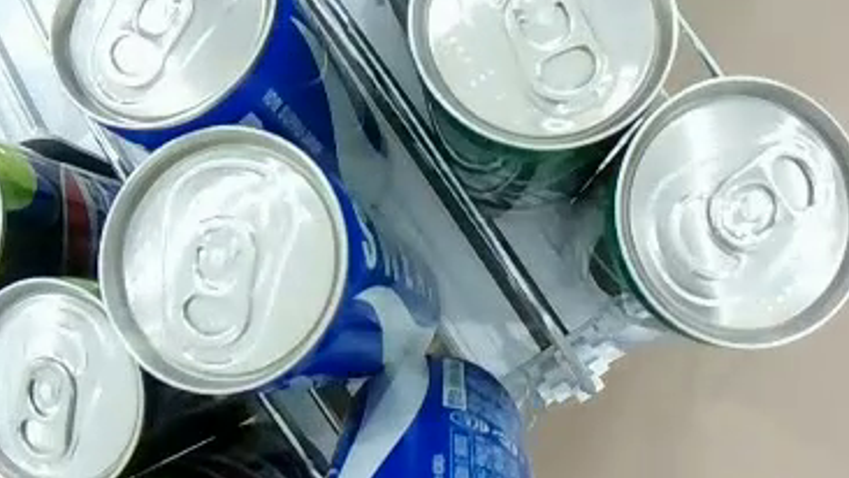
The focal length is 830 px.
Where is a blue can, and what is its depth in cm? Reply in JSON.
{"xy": [244, 272], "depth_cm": 15.7}
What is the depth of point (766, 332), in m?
0.15
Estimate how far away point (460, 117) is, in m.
0.15
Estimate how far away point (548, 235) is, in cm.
28.8
